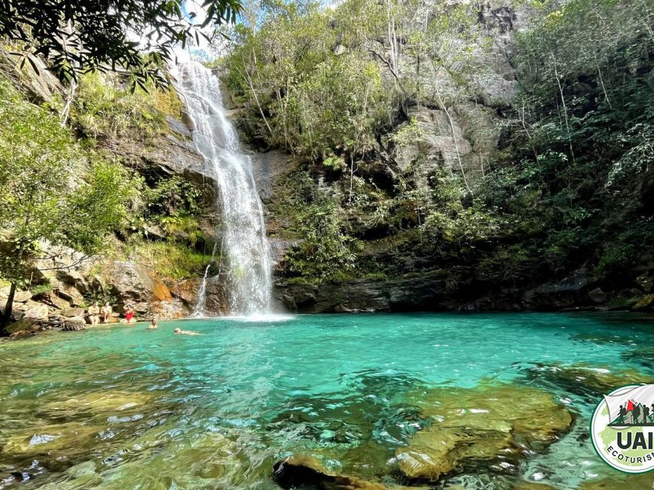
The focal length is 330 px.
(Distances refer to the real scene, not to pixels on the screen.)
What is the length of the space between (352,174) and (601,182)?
11172 mm

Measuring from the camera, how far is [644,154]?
426 inches

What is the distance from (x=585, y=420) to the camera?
11.5 ft

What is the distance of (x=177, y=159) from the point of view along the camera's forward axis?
18.5 metres

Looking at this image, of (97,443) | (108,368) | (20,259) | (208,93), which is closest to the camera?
(97,443)

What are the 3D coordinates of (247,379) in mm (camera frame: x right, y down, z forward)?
(-1278, 2156, 5292)

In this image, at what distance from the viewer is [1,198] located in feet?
27.0

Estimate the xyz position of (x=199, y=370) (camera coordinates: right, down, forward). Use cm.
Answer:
(-228, 222, 581)

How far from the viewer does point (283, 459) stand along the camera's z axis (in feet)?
9.18

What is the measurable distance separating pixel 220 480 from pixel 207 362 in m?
4.14

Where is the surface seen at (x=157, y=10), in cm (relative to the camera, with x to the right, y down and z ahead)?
(-154, -212, 295)

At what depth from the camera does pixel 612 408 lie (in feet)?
8.46

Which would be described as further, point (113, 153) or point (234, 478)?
point (113, 153)

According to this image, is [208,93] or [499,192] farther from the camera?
[208,93]

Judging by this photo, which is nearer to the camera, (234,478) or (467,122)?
(234,478)

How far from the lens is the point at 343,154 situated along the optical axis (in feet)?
65.5

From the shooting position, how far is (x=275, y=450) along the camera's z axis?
3008 mm

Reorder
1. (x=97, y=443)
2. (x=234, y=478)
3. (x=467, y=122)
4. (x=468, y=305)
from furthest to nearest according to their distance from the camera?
(x=467, y=122), (x=468, y=305), (x=97, y=443), (x=234, y=478)

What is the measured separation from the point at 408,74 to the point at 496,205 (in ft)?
36.3

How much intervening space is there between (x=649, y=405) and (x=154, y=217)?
61.8ft

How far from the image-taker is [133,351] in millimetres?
7335

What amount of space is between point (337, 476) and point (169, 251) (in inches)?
651

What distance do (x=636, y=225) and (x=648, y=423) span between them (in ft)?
45.9
